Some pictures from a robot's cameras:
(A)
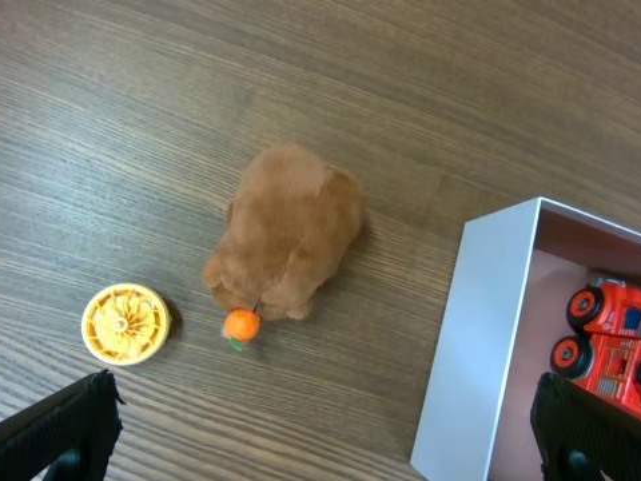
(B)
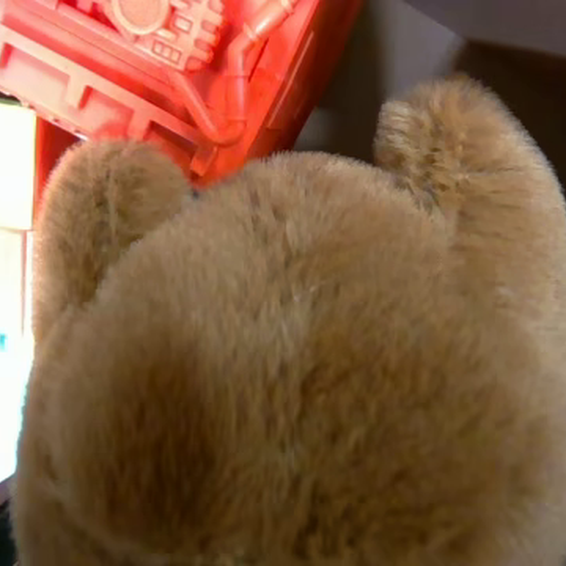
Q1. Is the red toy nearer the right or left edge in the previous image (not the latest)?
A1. right

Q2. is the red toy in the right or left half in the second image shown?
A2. left

